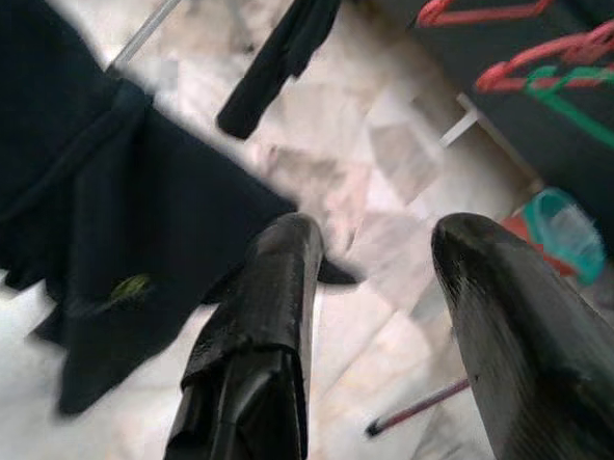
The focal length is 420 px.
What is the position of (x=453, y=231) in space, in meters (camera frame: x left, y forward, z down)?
(-0.031, 0.089, 0.000)

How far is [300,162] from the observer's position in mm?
1169

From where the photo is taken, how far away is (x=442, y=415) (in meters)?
1.04

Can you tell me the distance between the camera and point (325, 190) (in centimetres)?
116.7

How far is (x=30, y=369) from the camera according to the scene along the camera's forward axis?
0.77 metres

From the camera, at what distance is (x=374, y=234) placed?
1185mm

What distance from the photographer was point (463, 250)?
78mm

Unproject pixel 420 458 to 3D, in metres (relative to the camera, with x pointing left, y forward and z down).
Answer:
(-0.262, 0.975, 0.529)

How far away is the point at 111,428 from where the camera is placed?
30.84 inches

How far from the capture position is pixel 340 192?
1.19 m

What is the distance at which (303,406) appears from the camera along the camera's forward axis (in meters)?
0.07
